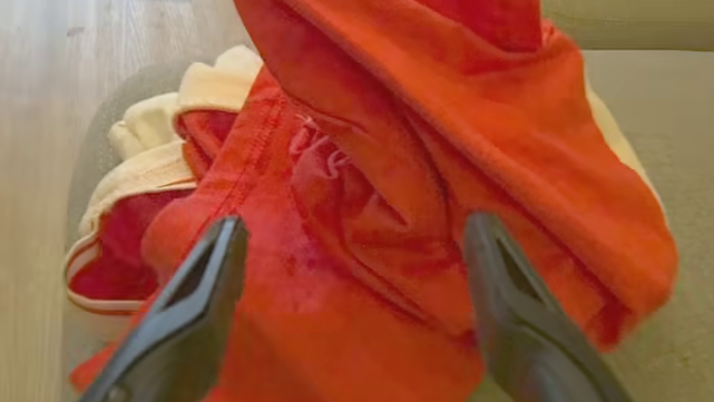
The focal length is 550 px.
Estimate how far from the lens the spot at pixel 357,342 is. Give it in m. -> about 0.170 m
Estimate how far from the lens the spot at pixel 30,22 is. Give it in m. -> about 0.975 m
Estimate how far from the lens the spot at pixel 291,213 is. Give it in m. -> about 0.187 m
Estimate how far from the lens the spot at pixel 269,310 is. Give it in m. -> about 0.167 m
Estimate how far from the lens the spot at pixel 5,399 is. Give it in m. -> about 0.545 m
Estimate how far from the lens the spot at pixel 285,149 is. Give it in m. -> about 0.204 m
